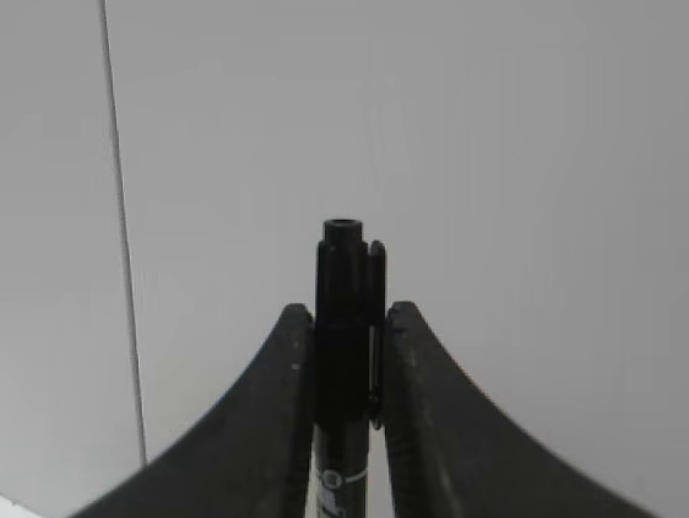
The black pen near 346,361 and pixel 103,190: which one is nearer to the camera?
black pen near 346,361
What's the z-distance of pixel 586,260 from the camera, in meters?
0.279
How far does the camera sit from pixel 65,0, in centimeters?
35.9
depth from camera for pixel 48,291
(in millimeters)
434
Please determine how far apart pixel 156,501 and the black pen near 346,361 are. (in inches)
2.1
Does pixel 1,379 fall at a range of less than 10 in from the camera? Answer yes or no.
No
